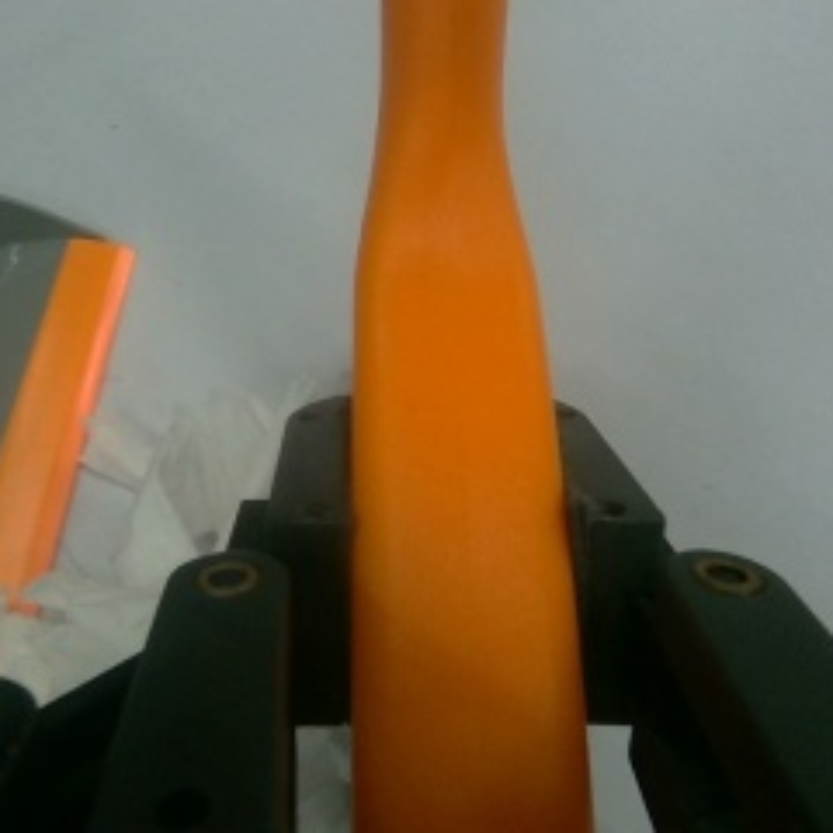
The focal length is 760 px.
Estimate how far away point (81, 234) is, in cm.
20.7
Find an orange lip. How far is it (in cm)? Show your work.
Pixel: (32, 456)
Edge pixels: (0, 584), (111, 244)
Span in pixels = √((111 - 0)² + (584 - 244)²) = 358 px
Real span ≈ 9.1 cm
Distance = focal length · real span / span in pixels = 760 · 9.1 / 358 = 19.3 cm
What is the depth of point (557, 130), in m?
0.199
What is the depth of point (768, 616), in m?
0.065
